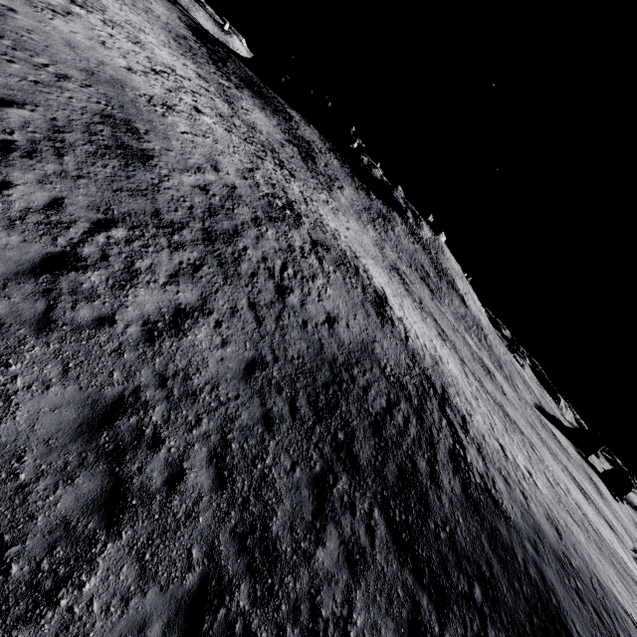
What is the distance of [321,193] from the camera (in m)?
42.5

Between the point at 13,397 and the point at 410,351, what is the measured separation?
19.2 metres

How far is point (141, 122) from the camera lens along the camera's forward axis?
48.7 ft

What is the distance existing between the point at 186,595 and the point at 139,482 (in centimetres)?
219

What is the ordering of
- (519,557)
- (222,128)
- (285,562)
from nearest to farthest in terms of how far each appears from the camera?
(285,562) → (519,557) → (222,128)

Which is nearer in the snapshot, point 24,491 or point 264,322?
point 24,491

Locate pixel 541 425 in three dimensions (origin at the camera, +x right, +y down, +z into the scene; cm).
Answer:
(3775, 1808, 5381)

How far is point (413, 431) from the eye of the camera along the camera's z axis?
14234mm

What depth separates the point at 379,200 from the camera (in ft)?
255

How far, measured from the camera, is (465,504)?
13.1m

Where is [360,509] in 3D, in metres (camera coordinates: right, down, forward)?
(1.26, 5.70, 9.52)

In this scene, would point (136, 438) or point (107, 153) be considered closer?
point (136, 438)

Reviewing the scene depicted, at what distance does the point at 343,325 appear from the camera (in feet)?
53.9

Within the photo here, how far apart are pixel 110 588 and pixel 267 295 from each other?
9.92 m

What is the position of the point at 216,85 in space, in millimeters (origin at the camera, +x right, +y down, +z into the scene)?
(-12462, -28511, 38906)

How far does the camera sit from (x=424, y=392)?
58.9ft

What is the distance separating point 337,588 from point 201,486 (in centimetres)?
411

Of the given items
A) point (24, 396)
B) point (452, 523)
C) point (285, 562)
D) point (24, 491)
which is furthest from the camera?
point (452, 523)

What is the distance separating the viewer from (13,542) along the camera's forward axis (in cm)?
485

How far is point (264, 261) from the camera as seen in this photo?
15000 mm

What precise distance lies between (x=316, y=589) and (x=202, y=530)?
9.94 feet

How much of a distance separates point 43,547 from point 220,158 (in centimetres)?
1942

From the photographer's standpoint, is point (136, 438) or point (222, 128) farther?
point (222, 128)
